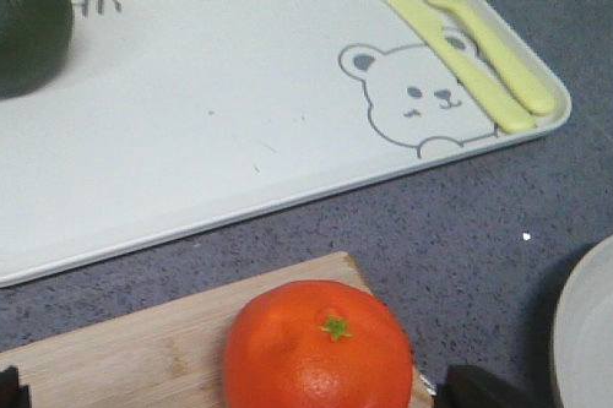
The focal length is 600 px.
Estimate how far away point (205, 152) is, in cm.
33.2
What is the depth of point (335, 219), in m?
0.32
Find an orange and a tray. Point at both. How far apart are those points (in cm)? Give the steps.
Orange: at (318, 354), depth ≈ 20.4 cm
Tray: at (195, 115), depth ≈ 34.5 cm
Gap across the image ≈ 12.7 cm
Depth gap = 34.5 − 20.4 = 14.1 cm
Straight-line distance = √(gap across the image² + depth gap²) = √(12.7² + 14.1²) = 19.0 cm
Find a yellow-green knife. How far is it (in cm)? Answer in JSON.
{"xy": [489, 92], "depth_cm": 37.6}
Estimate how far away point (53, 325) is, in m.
0.27
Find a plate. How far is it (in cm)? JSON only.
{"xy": [590, 311], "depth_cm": 30.2}
